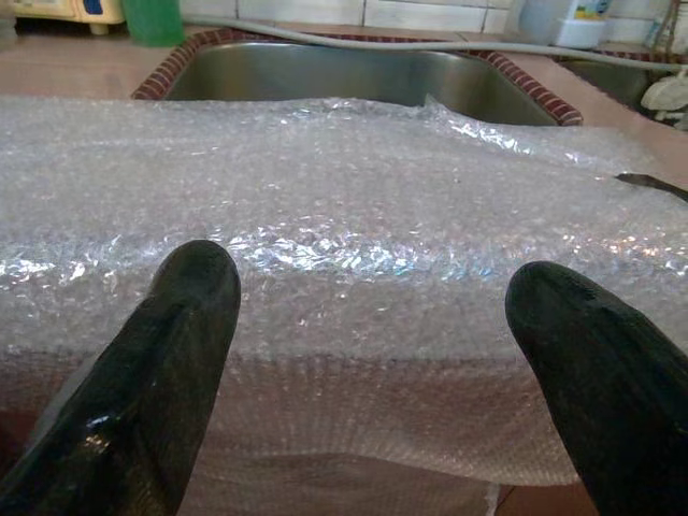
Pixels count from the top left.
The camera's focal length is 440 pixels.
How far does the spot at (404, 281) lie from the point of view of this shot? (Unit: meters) It's about 0.213 m away.
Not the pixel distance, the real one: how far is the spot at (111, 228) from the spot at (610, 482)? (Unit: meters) About 0.215 m, straight-line.
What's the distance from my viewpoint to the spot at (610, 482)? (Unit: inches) 2.7 in or so.
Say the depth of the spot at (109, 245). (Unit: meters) Somewhere near 0.203 m.
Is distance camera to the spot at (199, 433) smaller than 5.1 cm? No.
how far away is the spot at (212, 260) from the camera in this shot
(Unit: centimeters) 9.3 cm from the camera.
